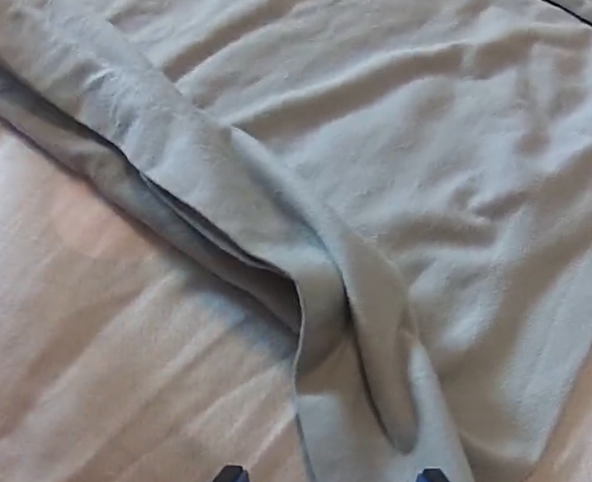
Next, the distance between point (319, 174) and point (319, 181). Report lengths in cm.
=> 0.4 cm
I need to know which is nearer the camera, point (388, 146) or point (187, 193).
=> Point (187, 193)
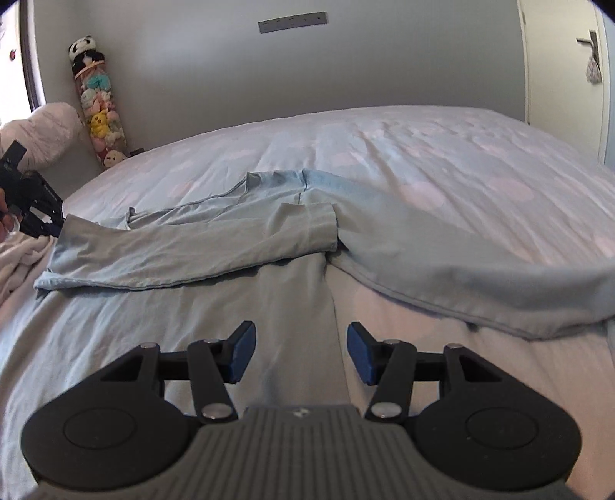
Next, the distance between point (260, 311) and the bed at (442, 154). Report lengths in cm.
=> 42.5 cm
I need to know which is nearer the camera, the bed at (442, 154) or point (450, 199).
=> Point (450, 199)
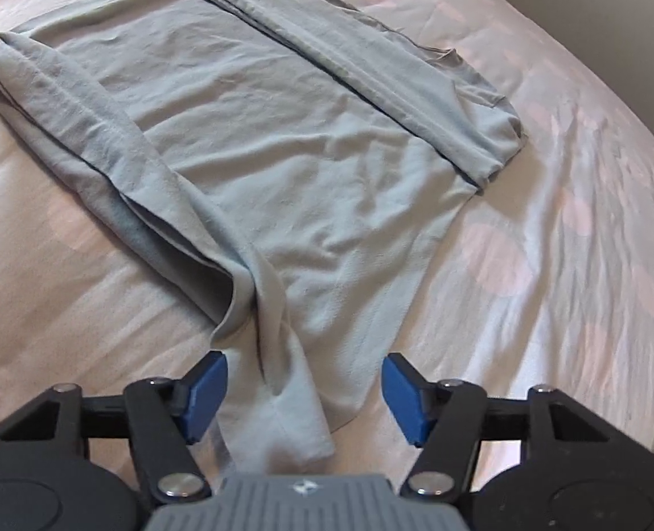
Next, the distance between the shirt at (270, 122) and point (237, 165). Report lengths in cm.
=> 5.9 cm
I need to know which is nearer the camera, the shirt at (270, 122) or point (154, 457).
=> Point (154, 457)
